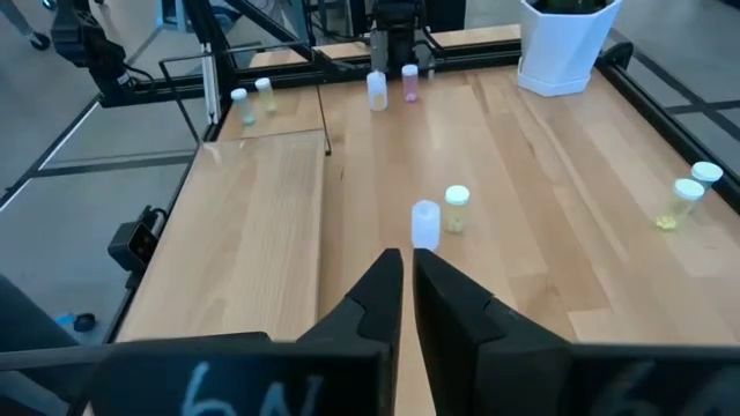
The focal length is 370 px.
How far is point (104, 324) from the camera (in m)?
1.423
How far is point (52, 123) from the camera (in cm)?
258.4
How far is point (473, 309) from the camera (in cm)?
7.0
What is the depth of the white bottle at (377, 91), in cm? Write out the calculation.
Real span: about 6.8 cm
Edges: (375, 70), (379, 110)
Apparent span = sqrt((379 - 375)^2 + (110 - 70)^2) = 40 px
Depth = focal length * real span / apparent span = 370 * 6.8 / 40 = 62.9 cm
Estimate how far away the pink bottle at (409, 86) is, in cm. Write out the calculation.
Real span: about 6.5 cm
Edges: (409, 65), (409, 101)
Apparent span = 101 - 65 = 36 px
Depth = focal length * real span / apparent span = 370 * 6.5 / 36 = 66.8 cm
